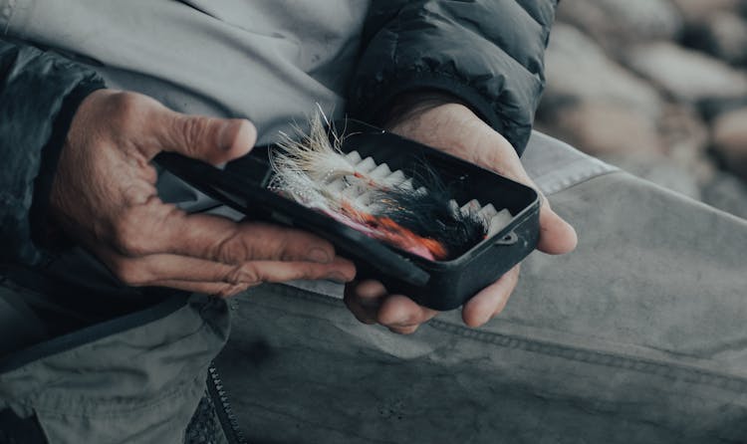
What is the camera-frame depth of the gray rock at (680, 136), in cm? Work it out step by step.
Edges: (687, 104), (687, 169)
Actual size parallel to the image plane ≈ 23.1 cm
Size in the image = 169 − 104 = 65 px
Focal length ≈ 800 px
Depth = focal length × actual size / size in the image = 800 × 23.1 / 65 = 284.3 cm
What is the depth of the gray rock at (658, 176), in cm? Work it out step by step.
Edges: (599, 156), (699, 200)
Actual size parallel to the image plane ≈ 35.8 cm
Size in the image = √((699 − 599)² + (200 − 156)²) = 109 px
Depth = focal length × actual size / size in the image = 800 × 35.8 / 109 = 262.8 cm
